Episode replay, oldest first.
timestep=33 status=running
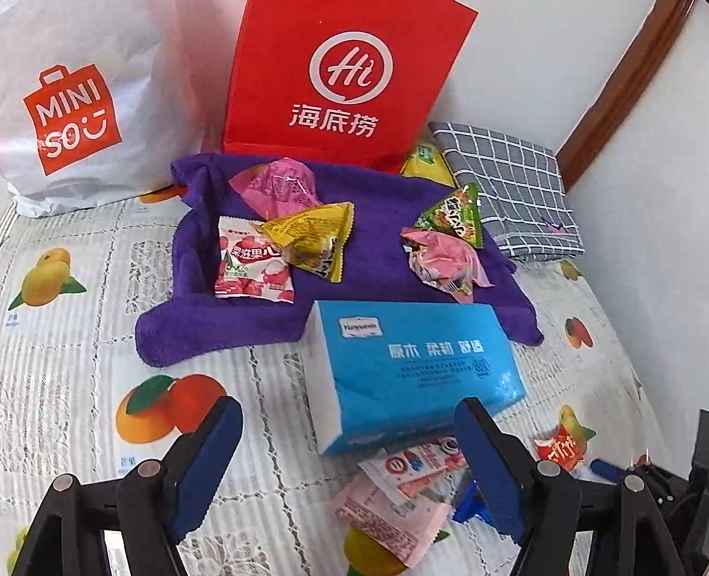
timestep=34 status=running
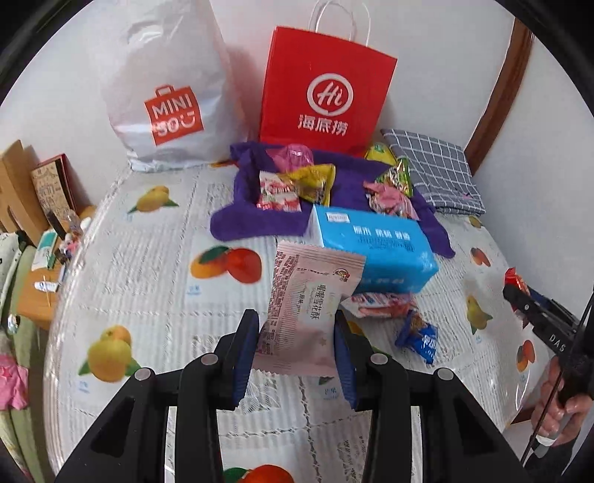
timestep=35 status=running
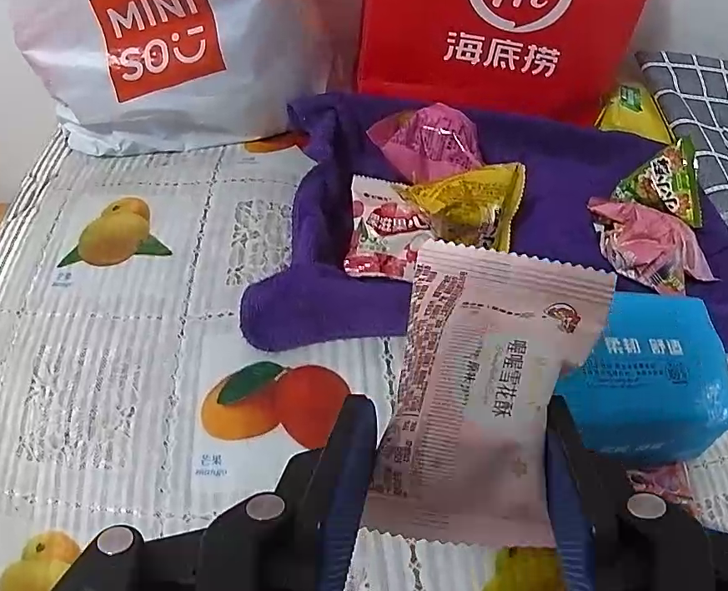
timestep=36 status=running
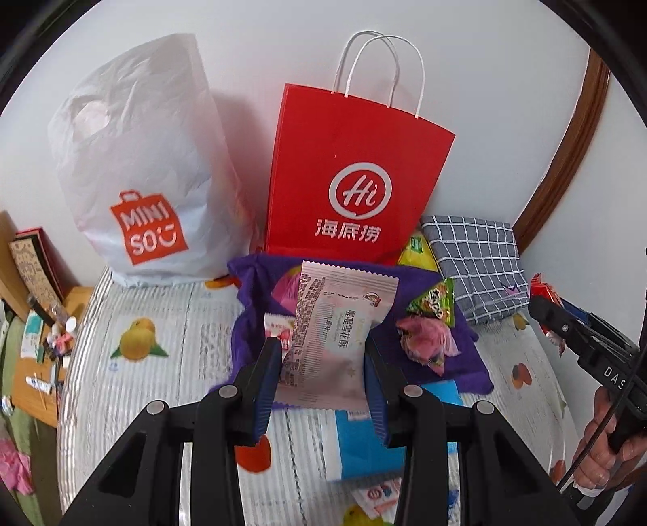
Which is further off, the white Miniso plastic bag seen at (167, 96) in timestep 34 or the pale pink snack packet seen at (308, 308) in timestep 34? That's the white Miniso plastic bag.
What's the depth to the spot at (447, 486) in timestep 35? Approximately 4.4in.
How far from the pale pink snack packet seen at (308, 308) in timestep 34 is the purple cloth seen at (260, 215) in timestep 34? roughly 7.1in
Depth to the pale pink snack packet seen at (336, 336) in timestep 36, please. Depth: 4.7in.
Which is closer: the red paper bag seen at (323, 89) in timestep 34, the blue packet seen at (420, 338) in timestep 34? The blue packet is the nearer one.
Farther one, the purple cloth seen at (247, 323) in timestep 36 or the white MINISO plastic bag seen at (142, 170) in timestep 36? the purple cloth
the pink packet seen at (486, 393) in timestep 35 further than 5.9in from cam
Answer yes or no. no
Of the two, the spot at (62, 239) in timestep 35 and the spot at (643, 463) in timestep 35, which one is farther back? The spot at (62, 239) in timestep 35 sits farther back.
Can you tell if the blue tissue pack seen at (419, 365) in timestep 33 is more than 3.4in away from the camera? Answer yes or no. yes
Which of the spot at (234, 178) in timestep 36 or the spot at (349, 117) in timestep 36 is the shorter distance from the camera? The spot at (349, 117) in timestep 36.
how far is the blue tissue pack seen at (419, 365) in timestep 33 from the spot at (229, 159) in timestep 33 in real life It comes to 11.0in.
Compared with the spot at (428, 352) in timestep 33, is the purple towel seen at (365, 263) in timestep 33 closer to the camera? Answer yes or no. no
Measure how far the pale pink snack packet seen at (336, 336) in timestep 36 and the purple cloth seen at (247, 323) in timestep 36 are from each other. My estimate is 7.1in.
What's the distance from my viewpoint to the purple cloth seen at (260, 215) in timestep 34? Approximately 10.6in.
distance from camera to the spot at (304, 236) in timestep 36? I'd say 13.8in.
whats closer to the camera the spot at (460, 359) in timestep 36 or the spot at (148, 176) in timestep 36 The spot at (148, 176) in timestep 36 is closer.
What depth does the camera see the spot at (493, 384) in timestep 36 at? About 12.4in from the camera.
